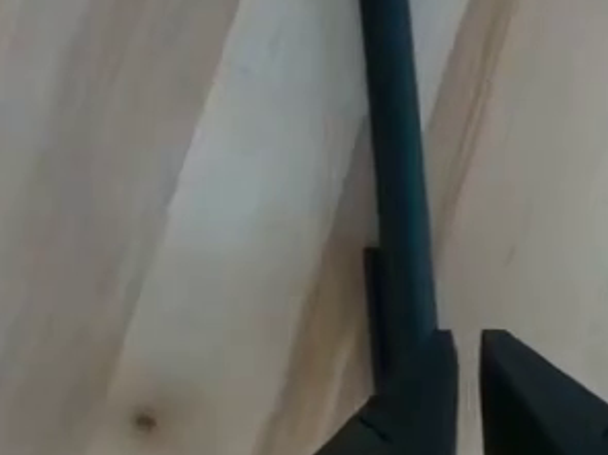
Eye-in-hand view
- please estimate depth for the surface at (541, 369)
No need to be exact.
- 8 centimeters
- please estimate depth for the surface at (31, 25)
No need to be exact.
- 14 centimeters
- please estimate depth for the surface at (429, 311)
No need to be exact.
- 13 centimeters
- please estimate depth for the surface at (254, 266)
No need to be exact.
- 14 centimeters
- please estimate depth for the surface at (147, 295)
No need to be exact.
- 14 centimeters
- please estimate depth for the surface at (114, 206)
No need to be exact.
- 14 centimeters
